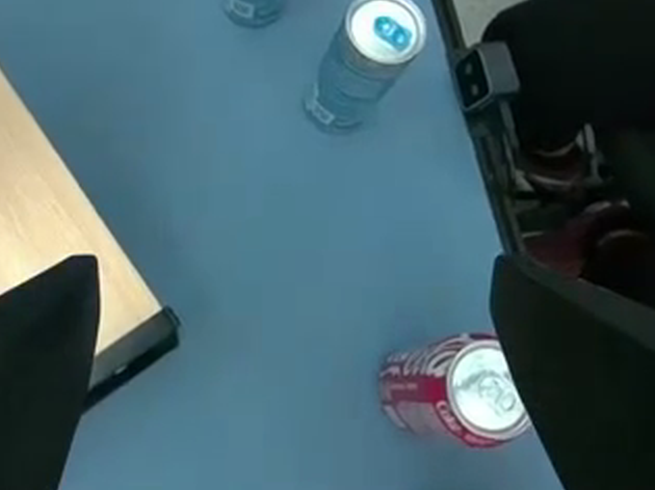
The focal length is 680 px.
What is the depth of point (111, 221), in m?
0.53
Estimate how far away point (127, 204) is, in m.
0.54
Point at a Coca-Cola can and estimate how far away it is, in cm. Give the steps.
Location: (448, 387)
Opposite edges: (435, 344), (464, 444)
Apparent span = sqrt((464 - 435)^2 + (444 - 344)^2) = 104 px
Physical span ≈ 5.9 cm
Distance = focal length * physical span / apparent span = 680 * 5.9 / 104 = 38.6 cm
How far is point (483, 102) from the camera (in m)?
0.56
